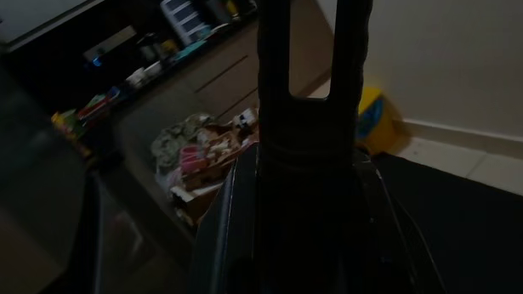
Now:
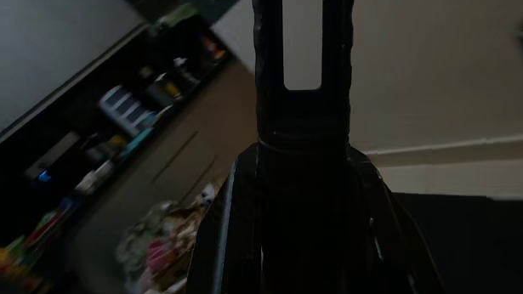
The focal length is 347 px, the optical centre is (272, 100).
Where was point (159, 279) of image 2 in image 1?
[187, 180]
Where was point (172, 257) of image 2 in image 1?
[202, 165]
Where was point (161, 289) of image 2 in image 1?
[187, 189]
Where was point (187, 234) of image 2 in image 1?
[220, 149]
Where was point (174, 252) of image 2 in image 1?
[206, 161]
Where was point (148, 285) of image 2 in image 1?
[176, 182]
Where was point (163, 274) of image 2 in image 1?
[192, 177]
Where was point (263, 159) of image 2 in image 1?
on the gripper
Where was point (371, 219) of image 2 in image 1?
on the gripper
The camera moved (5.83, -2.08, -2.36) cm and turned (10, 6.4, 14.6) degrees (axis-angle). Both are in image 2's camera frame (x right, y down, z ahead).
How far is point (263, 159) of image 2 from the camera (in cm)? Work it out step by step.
Same point in image 1: it moves with the camera, so can't triangulate
Depth by eye ≈ 7.3 cm
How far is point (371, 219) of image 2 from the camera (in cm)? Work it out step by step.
Same point in image 1: it moves with the camera, so can't triangulate
Depth by eye ≈ 6.7 cm
